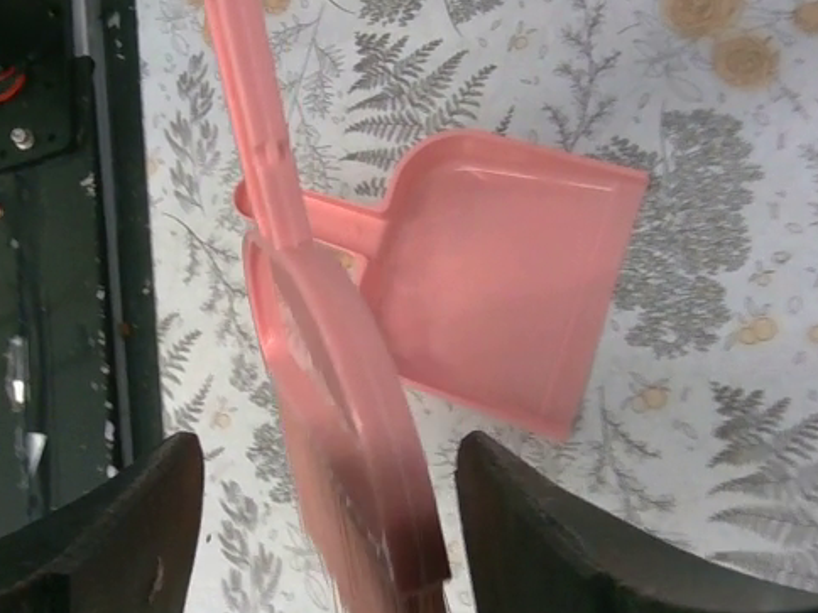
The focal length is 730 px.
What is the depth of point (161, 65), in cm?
48.7
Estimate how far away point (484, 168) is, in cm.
40.3
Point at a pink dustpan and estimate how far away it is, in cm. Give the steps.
Pixel: (492, 242)
Edges: (416, 385), (492, 134)
Apparent span = sqrt((492 - 416)^2 + (385 - 134)^2) = 262 px
Physical span ≈ 14.0 cm
Distance = focal length * physical span / apparent span = 730 * 14.0 / 262 = 39.0 cm
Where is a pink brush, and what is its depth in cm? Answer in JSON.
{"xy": [349, 428], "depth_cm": 12.4}
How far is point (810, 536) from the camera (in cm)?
33.0
